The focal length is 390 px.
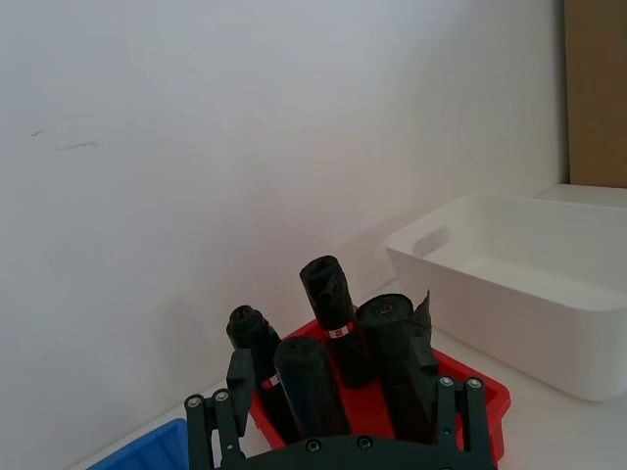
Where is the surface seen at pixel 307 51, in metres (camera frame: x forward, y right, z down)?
(0.517, -0.011, -0.239)

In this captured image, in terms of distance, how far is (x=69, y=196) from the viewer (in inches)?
16.48

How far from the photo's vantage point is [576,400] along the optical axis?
35.8cm

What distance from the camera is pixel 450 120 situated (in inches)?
25.85

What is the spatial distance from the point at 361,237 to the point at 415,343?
0.45 m

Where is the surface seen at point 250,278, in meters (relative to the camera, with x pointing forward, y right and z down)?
(0.539, -0.090, 0.068)

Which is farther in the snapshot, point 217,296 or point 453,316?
point 217,296

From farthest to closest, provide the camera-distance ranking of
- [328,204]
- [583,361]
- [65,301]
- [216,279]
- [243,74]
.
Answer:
[328,204], [216,279], [243,74], [65,301], [583,361]

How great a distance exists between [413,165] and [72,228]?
0.49 m

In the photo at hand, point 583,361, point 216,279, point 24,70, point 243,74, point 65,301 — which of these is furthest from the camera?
point 216,279

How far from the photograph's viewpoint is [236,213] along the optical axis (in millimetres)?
513

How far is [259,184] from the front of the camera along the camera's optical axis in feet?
1.71

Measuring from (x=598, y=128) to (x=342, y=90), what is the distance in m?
0.53

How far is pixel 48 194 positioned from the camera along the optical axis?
1.341ft

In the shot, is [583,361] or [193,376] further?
[193,376]

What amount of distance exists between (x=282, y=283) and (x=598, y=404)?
383mm

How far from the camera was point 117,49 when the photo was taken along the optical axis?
0.42 m

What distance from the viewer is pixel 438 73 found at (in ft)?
2.05

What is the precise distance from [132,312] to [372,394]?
304mm

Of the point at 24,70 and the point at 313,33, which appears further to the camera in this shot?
the point at 313,33

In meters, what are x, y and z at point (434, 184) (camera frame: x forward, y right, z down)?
(0.668, 0.206, -0.078)

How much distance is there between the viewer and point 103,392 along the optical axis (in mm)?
470

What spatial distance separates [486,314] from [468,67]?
449mm
